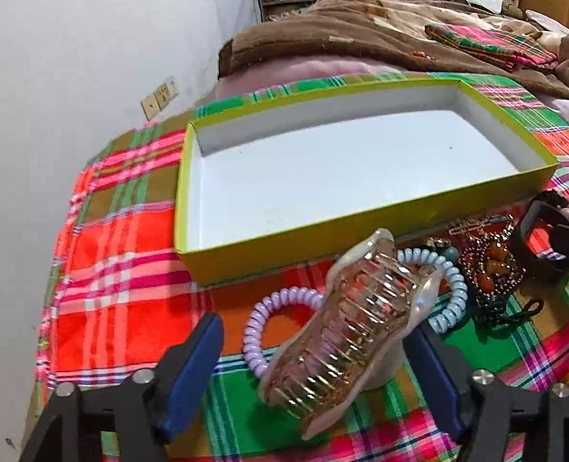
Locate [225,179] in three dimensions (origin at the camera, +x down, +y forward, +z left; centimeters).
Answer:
(-4.1, 23.1, 4.7)

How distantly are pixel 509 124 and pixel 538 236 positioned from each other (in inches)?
4.43

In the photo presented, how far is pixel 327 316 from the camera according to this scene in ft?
0.343

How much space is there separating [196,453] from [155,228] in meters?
0.154

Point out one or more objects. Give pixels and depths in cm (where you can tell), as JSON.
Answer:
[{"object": "yellow-green box", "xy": [297, 244], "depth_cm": 15.9}, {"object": "bead necklace", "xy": [492, 273]}]

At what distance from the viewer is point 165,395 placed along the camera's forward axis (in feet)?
0.225

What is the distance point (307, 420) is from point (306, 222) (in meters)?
0.122

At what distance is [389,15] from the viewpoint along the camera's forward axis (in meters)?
0.653

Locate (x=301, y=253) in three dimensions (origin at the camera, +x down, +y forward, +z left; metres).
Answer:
(0.013, 0.166, -0.009)

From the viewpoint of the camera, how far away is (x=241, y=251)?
0.155 m

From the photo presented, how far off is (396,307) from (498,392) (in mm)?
46

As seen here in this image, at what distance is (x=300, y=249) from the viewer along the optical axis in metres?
0.163

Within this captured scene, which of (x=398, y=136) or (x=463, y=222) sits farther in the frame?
(x=398, y=136)

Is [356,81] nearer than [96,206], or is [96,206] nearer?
[96,206]

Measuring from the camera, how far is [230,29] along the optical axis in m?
1.487

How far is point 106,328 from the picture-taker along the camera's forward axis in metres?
0.154

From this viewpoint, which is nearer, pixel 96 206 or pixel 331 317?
pixel 331 317

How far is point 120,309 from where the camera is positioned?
0.162m
